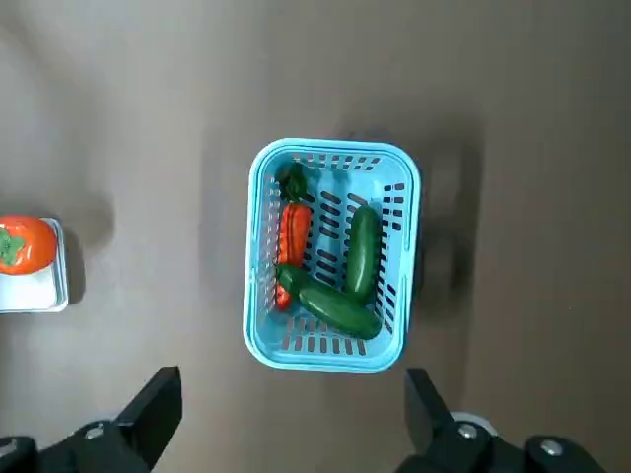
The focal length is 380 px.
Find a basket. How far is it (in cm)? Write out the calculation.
Location: (257, 341)
Opposite edges: (324, 370), (338, 140)
Span in pixels = √((338 - 324)² + (370 - 140)²) = 230 px
Actual span ≈ 27.2 cm
Distance = focal length × actual span / span in pixels = 380 × 27.2 / 230 = 44.9 cm
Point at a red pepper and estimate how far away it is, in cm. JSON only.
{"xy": [293, 236], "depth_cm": 55.9}
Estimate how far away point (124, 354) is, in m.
0.623
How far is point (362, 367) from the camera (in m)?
0.452
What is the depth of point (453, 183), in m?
0.591
